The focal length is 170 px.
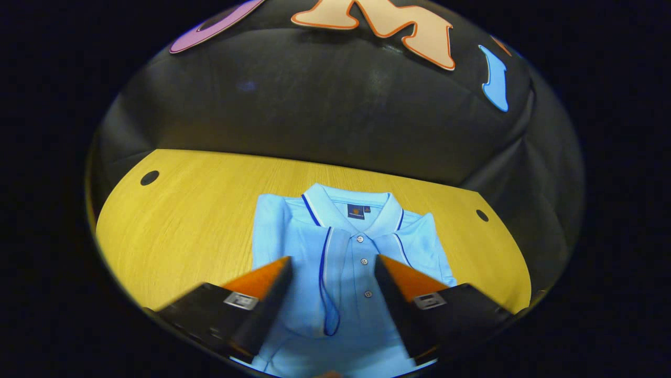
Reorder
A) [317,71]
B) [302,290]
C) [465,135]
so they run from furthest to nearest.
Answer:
[465,135] > [317,71] > [302,290]

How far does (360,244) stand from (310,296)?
9.6cm

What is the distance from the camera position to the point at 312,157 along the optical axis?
1.093 ft

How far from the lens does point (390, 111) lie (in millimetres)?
264

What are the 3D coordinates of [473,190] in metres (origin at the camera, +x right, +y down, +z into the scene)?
(0.485, -0.002, 0.439)

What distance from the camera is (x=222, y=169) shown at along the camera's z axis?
25.7 centimetres

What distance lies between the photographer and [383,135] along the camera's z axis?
30.2 cm

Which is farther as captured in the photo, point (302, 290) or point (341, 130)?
point (341, 130)

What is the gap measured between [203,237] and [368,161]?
0.33 meters

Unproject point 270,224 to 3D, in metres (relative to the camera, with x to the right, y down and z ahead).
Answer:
(-0.071, 0.041, 0.172)

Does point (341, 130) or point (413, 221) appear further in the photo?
point (341, 130)

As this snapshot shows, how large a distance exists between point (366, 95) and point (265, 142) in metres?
0.21

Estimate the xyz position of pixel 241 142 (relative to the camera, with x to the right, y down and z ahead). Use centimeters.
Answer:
(-18.8, -11.3, 28.8)

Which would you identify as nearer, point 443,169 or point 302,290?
point 302,290

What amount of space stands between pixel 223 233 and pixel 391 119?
33.8cm

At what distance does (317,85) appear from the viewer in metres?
0.23

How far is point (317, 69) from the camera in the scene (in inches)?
7.98

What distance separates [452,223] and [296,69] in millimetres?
420

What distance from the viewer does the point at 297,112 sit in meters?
0.26

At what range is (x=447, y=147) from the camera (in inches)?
12.58

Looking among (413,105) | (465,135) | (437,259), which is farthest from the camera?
(465,135)

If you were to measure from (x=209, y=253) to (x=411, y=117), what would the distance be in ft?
1.30

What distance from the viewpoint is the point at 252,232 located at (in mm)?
173
